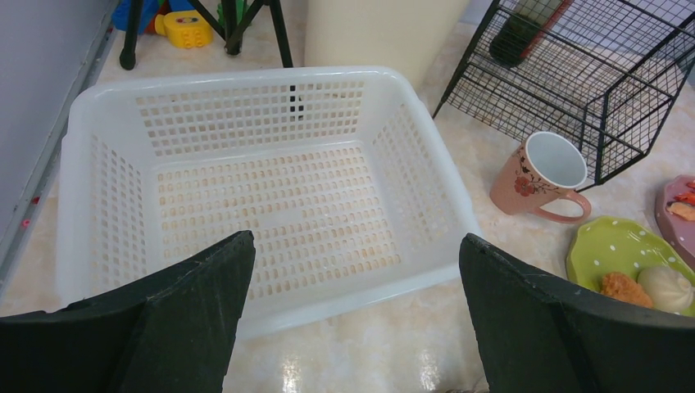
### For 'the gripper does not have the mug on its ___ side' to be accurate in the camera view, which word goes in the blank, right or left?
left

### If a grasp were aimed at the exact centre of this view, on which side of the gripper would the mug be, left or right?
right

